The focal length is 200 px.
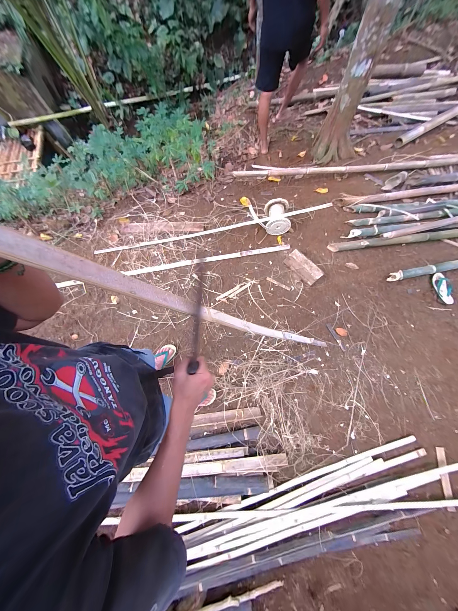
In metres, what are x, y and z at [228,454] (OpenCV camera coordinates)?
(-0.004, 0.899, 1.200)

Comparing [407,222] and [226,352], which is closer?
[226,352]

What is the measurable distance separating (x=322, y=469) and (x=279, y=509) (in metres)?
0.340

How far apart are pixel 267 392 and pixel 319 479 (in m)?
0.603

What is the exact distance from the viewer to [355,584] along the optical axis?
1125mm

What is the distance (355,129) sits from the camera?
194.8cm

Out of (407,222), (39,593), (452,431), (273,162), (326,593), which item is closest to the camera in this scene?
(39,593)

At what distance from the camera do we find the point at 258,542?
3.631ft

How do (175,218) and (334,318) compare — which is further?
(175,218)

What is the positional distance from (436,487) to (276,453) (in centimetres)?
98.6

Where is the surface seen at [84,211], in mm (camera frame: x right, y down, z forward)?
(-1300, -845, 1792)

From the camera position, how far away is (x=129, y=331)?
1.469 meters

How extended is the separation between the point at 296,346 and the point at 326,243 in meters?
0.918

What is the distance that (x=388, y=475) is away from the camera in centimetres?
120.9

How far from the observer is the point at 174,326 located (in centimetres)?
147.5

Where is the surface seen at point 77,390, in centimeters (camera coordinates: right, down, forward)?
(-23.3, 13.1, 30.5)

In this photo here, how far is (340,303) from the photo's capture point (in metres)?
1.499

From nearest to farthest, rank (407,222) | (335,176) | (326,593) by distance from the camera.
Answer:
(326,593) < (407,222) < (335,176)

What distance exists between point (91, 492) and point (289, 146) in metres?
2.694

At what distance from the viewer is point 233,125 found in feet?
7.097

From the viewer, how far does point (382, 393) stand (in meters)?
1.337

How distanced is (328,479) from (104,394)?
1486mm
